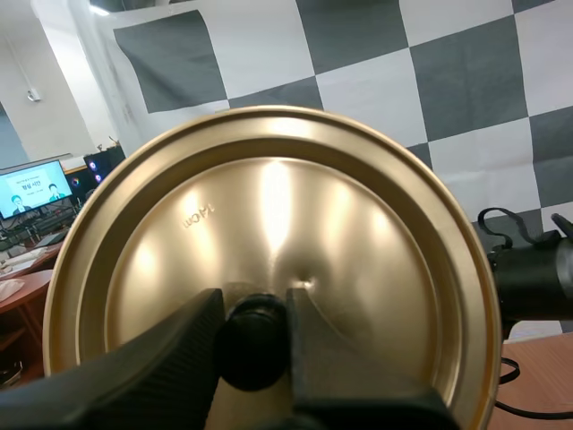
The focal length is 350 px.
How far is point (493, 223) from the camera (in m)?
0.60
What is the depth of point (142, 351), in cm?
7.6
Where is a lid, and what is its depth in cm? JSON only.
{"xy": [271, 199], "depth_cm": 14.8}
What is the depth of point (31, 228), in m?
3.40
